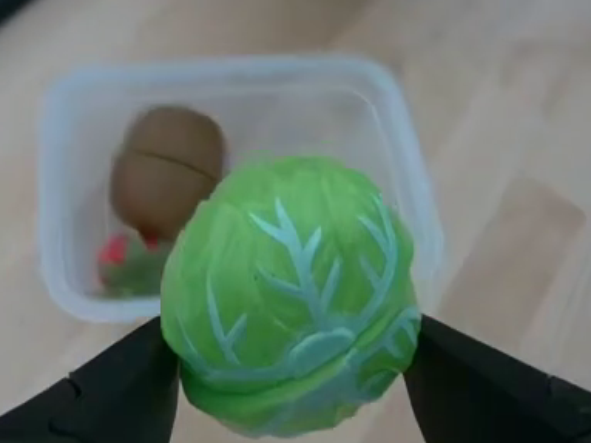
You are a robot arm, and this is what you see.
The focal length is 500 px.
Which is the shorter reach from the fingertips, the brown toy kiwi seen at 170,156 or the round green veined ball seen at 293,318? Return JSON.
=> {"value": "round green veined ball"}
